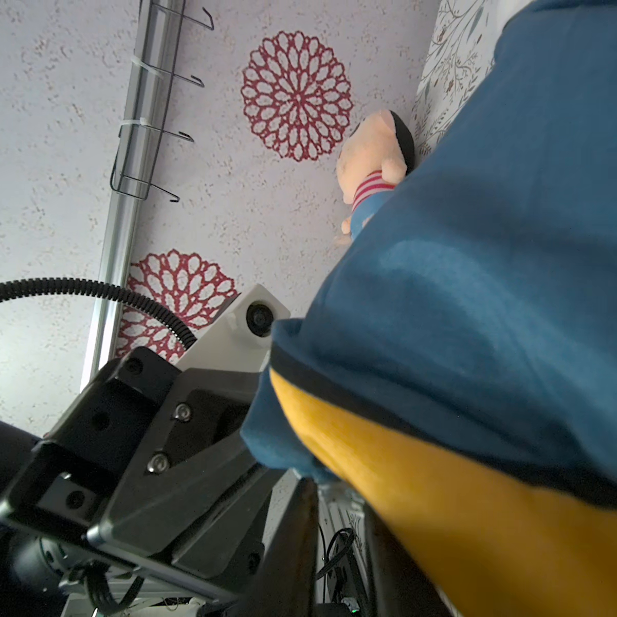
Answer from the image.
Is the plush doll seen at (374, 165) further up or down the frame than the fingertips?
up
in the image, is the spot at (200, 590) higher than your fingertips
no
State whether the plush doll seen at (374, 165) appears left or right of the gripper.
right
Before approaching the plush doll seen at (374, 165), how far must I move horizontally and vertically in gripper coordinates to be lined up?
right: 3.6 cm, then up: 4.1 cm
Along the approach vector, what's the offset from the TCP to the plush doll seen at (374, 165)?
37.5 cm
